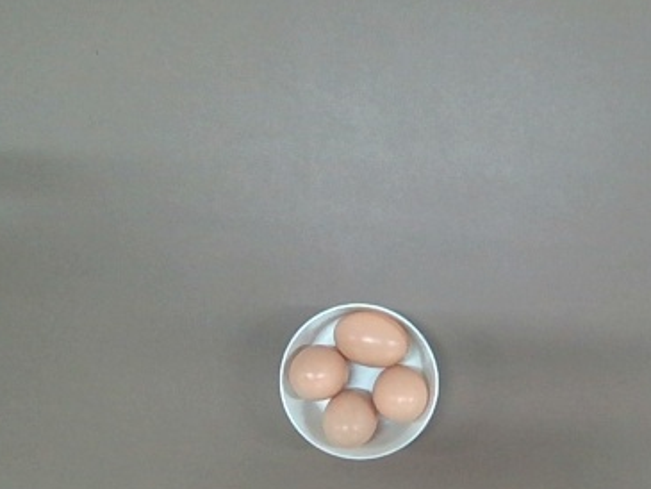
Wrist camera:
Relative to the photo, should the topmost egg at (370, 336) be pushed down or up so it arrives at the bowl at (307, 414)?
down
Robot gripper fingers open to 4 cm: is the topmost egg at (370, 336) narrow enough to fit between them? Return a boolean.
false
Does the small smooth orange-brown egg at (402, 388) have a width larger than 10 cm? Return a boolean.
false
